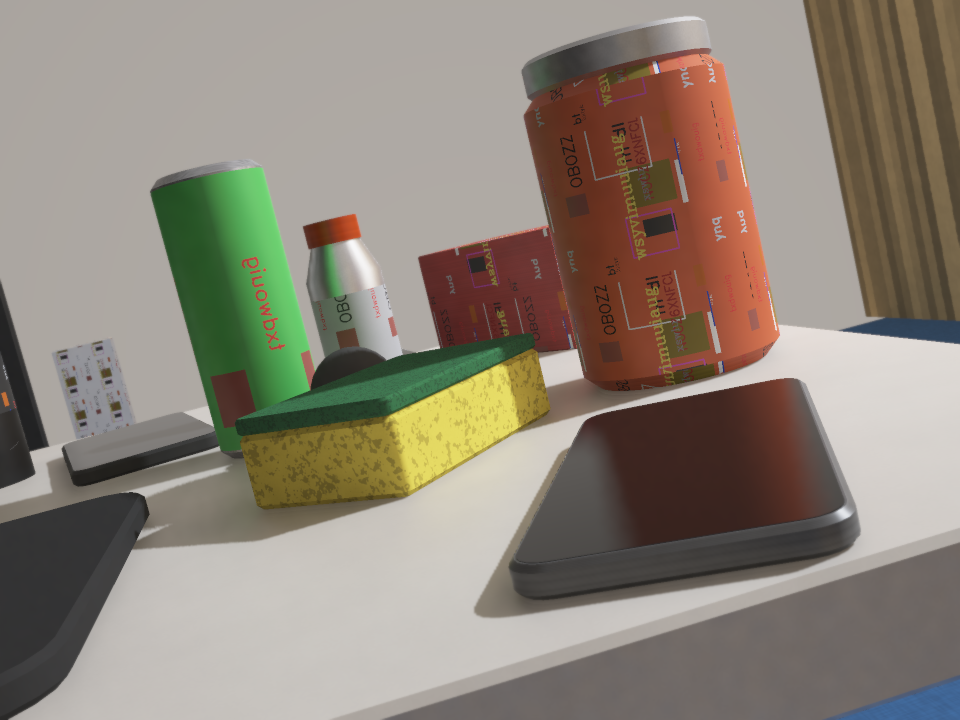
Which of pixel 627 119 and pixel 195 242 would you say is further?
pixel 195 242

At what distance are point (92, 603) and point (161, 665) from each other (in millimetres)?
54

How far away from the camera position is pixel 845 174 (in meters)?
5.49

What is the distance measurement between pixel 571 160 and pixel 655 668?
265mm

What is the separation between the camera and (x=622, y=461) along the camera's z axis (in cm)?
30.2

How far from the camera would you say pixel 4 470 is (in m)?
0.62

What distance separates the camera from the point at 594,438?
1.112 feet

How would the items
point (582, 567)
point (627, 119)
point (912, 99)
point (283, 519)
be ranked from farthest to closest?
point (912, 99), point (627, 119), point (283, 519), point (582, 567)

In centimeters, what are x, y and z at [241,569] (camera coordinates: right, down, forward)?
(-6.8, 6.0, 31.8)

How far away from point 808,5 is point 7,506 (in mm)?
5511

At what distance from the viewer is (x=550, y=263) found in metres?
0.61

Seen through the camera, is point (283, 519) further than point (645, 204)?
No

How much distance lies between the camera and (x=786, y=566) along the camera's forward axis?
8.64 inches

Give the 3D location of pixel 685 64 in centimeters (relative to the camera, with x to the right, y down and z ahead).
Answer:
(7.9, -11.3, 42.5)

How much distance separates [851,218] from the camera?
5540 mm

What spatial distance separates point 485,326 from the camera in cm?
67.0

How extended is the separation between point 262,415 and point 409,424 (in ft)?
0.18
